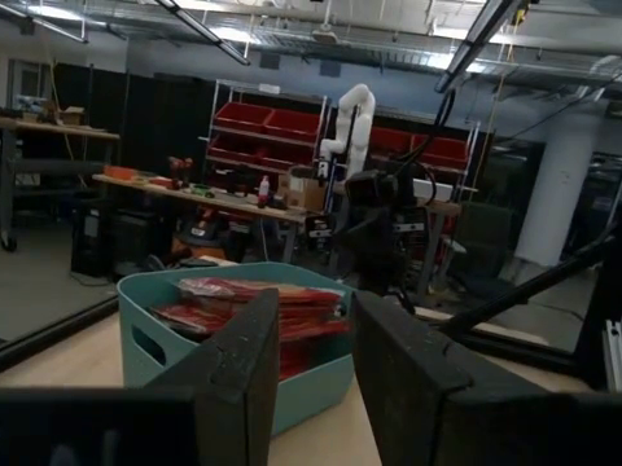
**Question:** Tell me: the spot at pixel x=101, y=307 or the basket at x=163, y=339, which is nearer the camera?
**Answer:** The basket at x=163, y=339

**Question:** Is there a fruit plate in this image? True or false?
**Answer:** False

**Question:** What's the length of the vector from the spot at pixel x=149, y=207 to the spot at pixel x=353, y=70? (Unit: cm)
**Answer:** 296 centimetres

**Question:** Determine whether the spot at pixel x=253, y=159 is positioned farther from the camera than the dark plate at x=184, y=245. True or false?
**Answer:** No dark plate in this image

